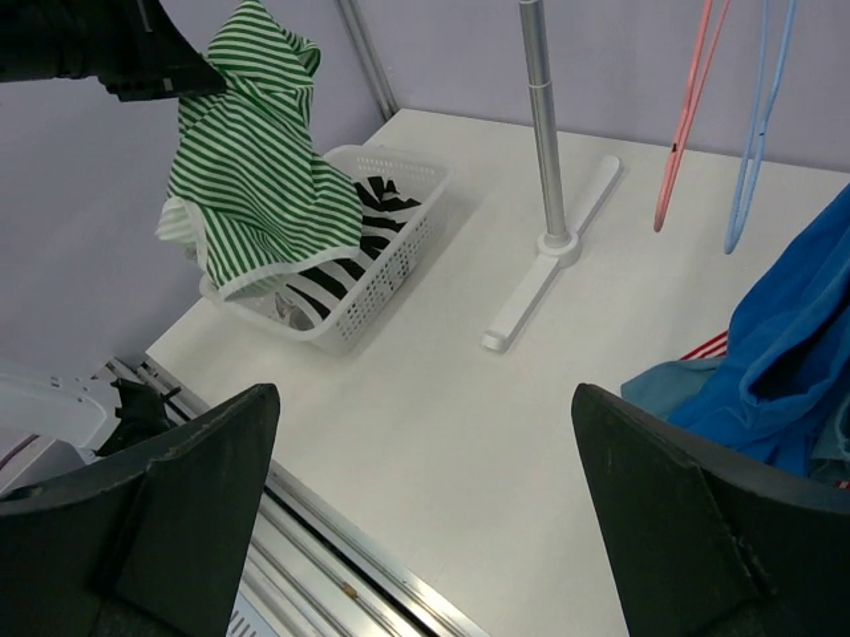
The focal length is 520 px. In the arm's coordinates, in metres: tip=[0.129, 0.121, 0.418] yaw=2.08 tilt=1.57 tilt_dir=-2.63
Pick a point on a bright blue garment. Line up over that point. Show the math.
Bright blue garment: pixel (768, 398)
Going straight down, the gripper lands at: (566, 633)
Gap right in the picture ~ 0.170 m
Gap up in the picture ~ 0.104 m
Picture right, in the arm's axes = (cos(yaw), sin(yaw)) = (cos(2.08), sin(2.08)) = (-0.487, 0.873)
Picture up, in the arm's axes = (-sin(yaw), cos(yaw)) = (-0.873, -0.487)
Move = gap right * picture right + gap up * picture up = 0.170 * (-0.487, 0.873) + 0.104 * (-0.873, -0.487) = (-0.174, 0.098) m
Target = tip + move = (0.129, 0.121) + (-0.174, 0.098) = (-0.045, 0.219) m
Distance to move = sqrt((-0.174)**2 + 0.098**2) = 0.200 m
Lined up already (within 0.02 m)? 0.200 >= 0.02, so no
